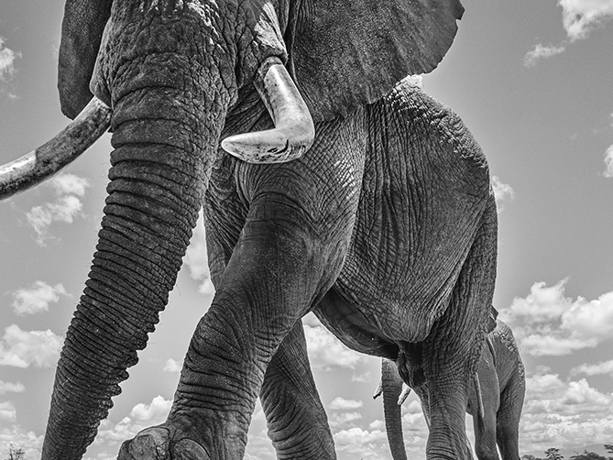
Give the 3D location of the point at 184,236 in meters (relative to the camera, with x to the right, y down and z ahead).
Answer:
(-0.84, 0.05, 5.48)

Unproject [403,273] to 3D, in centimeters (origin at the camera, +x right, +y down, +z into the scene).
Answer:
(109, 48, 931)

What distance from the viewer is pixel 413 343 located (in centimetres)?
1057

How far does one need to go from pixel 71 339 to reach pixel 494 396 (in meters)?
14.9

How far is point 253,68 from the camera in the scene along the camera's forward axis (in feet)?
20.0

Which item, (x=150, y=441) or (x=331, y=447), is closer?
(x=150, y=441)

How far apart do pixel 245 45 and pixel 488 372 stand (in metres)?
14.3

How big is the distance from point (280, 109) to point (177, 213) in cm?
108

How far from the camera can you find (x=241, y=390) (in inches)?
225

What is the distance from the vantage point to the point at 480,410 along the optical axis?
16.5m

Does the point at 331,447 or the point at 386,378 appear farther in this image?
the point at 386,378

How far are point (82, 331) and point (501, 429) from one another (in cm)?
1675

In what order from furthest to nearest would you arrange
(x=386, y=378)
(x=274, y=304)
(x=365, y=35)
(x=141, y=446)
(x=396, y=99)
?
1. (x=386, y=378)
2. (x=396, y=99)
3. (x=365, y=35)
4. (x=274, y=304)
5. (x=141, y=446)

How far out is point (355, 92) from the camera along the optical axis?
7.41 meters

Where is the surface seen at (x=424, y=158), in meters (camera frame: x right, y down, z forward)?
(1.34, -0.83, 9.27)

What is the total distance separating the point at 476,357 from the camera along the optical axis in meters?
10.6

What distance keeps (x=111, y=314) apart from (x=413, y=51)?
435 cm

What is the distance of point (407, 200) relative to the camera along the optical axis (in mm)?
9147

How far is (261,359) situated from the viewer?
601cm

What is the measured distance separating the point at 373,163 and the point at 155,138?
376 centimetres

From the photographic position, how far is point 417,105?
922 centimetres

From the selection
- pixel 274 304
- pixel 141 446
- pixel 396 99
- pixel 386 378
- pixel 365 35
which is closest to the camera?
pixel 141 446

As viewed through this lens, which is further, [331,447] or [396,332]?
[396,332]
